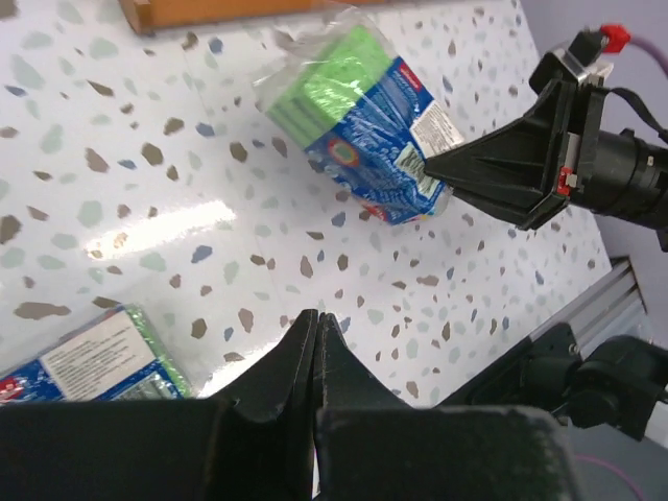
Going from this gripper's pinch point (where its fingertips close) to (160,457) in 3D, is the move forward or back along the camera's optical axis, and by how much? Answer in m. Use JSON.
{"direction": "back", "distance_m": 0.117}

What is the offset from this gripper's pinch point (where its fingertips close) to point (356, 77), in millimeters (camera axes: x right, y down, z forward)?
(18, -135, 107)

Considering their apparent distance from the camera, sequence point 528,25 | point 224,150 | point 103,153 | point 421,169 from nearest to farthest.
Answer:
point 421,169
point 103,153
point 224,150
point 528,25

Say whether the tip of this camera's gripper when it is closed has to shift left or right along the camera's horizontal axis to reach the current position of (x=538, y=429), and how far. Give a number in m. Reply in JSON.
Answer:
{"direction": "right", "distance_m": 0.024}

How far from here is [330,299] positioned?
385 mm

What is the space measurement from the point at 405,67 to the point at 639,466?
621 mm

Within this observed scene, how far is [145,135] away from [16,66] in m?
0.092

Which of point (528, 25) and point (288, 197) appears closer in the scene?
point (288, 197)

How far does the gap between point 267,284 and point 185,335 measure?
0.260 ft

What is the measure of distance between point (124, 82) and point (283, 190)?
15.3 centimetres

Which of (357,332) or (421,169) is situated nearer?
(421,169)

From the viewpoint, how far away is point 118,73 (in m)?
0.320

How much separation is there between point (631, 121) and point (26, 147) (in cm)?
69.0

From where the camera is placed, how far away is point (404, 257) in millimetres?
432

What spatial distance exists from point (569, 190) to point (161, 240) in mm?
297

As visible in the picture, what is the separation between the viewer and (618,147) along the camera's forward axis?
0.897 feet

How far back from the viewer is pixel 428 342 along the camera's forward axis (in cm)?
43.3

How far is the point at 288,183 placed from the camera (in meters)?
0.379

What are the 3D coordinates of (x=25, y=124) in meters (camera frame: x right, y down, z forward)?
(-0.225, -0.092, 0.287)

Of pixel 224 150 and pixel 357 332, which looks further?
pixel 357 332

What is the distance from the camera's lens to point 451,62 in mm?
504

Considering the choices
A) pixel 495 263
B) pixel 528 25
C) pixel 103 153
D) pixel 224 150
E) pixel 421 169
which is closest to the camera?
pixel 421 169

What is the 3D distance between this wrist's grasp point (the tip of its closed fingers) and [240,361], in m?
0.215

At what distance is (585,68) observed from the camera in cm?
29.9

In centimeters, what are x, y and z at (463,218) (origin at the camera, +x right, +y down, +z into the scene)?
(14.6, -4.2, 48.1)

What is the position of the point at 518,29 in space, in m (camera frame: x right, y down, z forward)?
(0.255, -0.323, 0.579)

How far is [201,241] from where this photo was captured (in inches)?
13.19
